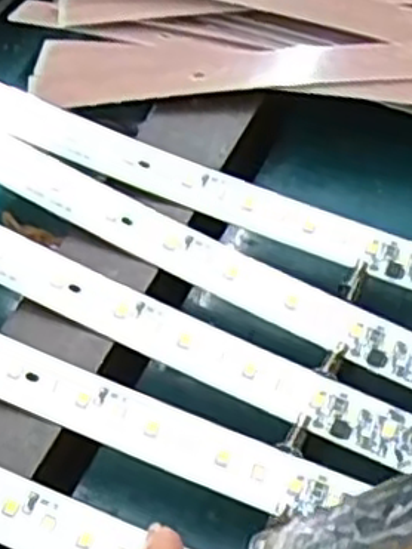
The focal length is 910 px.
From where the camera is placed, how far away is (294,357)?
0.26 m

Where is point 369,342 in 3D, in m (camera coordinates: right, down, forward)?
(0.046, 0.019, 0.260)

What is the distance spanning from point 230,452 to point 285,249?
70 mm

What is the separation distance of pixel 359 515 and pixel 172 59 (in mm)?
192

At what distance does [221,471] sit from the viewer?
0.23 m

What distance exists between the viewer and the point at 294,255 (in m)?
0.28

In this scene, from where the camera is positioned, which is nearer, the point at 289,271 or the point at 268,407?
the point at 268,407

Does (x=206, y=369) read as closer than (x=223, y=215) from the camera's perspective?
Yes

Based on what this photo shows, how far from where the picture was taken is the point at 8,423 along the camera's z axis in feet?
0.77

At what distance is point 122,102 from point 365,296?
0.11 metres

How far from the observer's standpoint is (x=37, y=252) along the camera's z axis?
26.4 cm

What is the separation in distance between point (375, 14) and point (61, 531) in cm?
21.3

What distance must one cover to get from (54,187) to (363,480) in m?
0.13

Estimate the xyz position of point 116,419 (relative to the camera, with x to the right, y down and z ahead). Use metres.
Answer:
(-0.024, 0.038, 0.238)

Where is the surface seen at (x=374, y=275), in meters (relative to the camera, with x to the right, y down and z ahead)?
(0.050, 0.001, 0.274)

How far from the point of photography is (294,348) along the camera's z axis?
0.845 ft

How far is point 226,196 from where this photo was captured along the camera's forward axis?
0.941 feet

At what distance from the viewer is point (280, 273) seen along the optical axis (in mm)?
271

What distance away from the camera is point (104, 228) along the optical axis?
274mm

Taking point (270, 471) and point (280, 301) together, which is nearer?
point (270, 471)

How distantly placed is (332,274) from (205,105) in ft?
0.25
